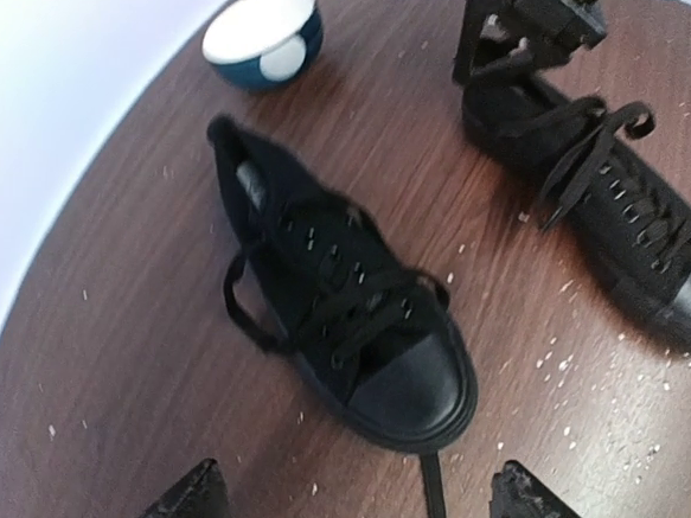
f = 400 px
<question>Need depth of pixel (368, 267) from the camera. Use millimeters.</question>
<answer>219 mm.</answer>
<question>Estimate the camera's range to pixel (408, 280). Use millimeters.</question>
<answer>215 mm.</answer>
<question>Pixel (96, 98) and pixel (328, 333): distance (millimeters)?</question>
<answer>428 mm.</answer>
<question>Quick one: depth of pixel (358, 160) (millimeters)?</question>
<answer>301 mm.</answer>
